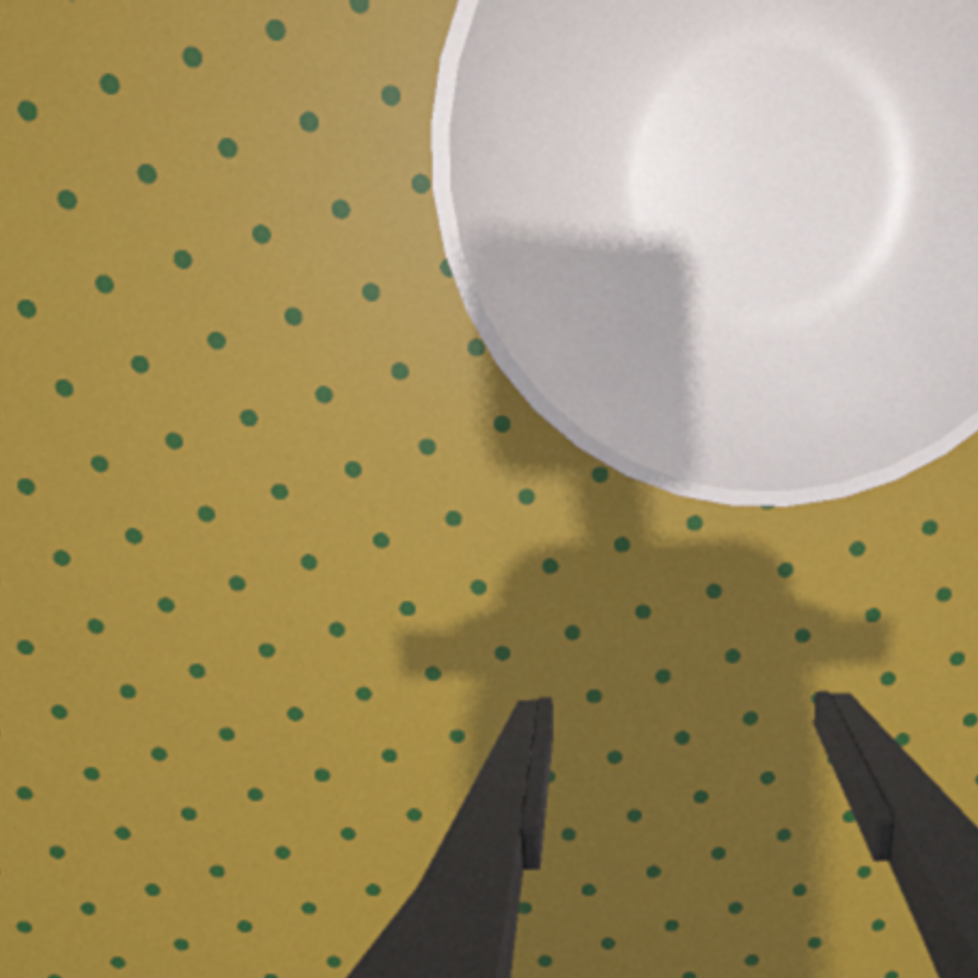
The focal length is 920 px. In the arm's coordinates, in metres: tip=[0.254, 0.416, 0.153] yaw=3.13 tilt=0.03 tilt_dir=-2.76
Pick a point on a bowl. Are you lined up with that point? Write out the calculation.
Bowl: at (776, 222)
Where the gripper would land: (640, 523)
Offset right in the picture ≈ 0.029 m
Offset up in the picture ≈ 0.067 m
Picture right, in the arm's axes = (cos(yaw), sin(yaw)) = (cos(3.13), sin(3.13)) = (-1.000, 0.012)
Picture up, in the arm's axes = (-sin(yaw), cos(yaw)) = (-0.012, -1.000)
Move = offset right * picture right + offset up * picture up = 0.029 * (-1.000, 0.012) + 0.067 * (-0.012, -1.000) = (-0.030, -0.067) m
Target = tip + move = (0.254, 0.416) + (-0.030, -0.067) = (0.224, 0.349) m
Distance to move = sqrt((-0.030)^2 + (-0.067)^2) = 0.073 m
Lined up (within 0.02 m)? 0.073 >= 0.02, so no
